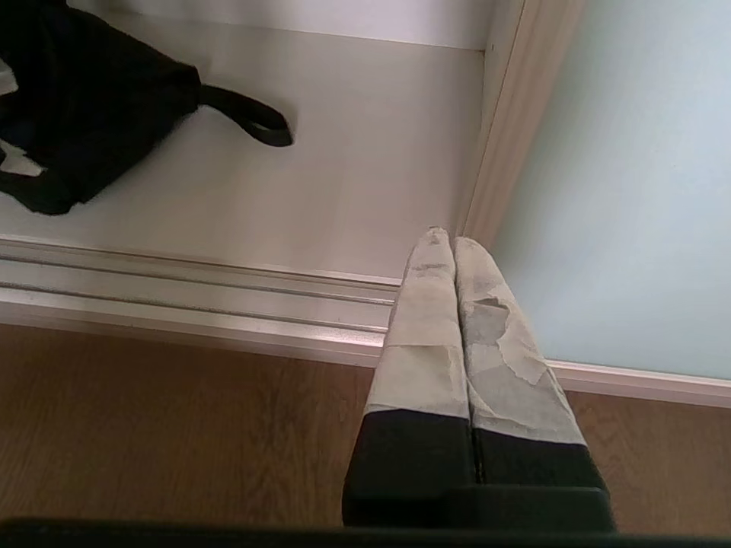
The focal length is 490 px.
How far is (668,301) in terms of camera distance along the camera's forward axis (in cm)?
41.2

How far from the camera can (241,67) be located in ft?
2.783

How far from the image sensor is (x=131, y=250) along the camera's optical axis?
714 mm

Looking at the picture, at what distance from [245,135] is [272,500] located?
537 mm

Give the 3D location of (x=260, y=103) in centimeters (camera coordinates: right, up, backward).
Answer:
(-16.5, 27.2, -79.3)

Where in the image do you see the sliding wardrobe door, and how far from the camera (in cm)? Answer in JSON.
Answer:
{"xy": [714, 191], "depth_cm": 27.2}

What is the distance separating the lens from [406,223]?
0.714m

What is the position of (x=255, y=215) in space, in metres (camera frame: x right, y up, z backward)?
(-0.159, 0.085, -0.729)

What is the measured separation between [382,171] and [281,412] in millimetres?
381

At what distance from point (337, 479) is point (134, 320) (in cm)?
34.8

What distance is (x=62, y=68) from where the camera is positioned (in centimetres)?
71.4

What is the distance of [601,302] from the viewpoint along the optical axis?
0.430 meters

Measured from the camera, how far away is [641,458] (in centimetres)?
63.8

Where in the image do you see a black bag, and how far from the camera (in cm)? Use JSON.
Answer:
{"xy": [82, 100], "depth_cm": 71.7}

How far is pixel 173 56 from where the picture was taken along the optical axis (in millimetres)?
859

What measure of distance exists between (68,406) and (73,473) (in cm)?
9.1

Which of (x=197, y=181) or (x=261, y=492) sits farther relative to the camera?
(x=197, y=181)

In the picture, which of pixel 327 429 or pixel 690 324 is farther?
pixel 327 429

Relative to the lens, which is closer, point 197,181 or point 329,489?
point 329,489
